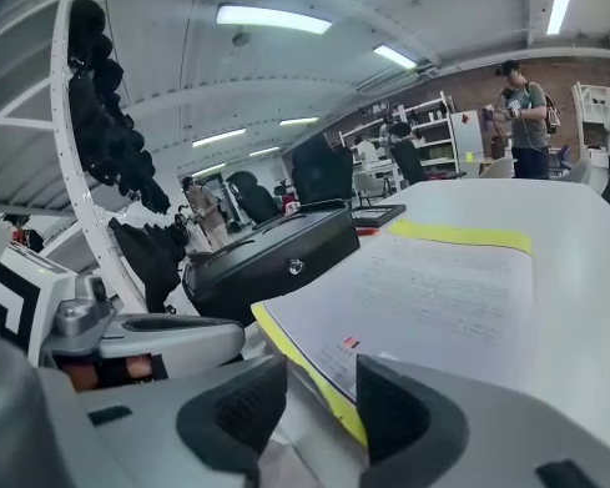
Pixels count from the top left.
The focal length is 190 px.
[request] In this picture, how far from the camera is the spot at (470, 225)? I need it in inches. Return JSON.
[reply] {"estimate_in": 8.9}
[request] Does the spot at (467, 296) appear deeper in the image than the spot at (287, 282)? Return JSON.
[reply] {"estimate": false}
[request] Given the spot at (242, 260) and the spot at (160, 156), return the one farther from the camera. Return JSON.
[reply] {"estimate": "spot at (160, 156)"}
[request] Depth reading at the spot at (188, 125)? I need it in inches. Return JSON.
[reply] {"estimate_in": 123.2}
